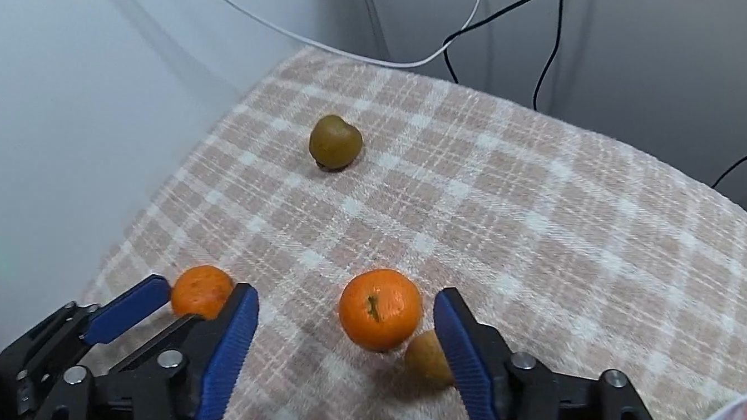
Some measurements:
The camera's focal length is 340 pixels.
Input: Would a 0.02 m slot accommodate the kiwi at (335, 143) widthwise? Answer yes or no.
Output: No.
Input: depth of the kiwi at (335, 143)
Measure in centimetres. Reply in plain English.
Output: The kiwi at (335, 143) is at a depth of 20.3 cm.
